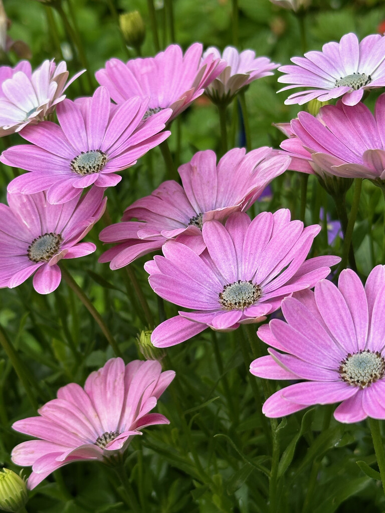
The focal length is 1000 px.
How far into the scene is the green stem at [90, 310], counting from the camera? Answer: ~34.1 cm
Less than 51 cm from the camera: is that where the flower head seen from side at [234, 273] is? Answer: Yep
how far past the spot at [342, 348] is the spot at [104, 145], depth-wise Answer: ~5.6 cm
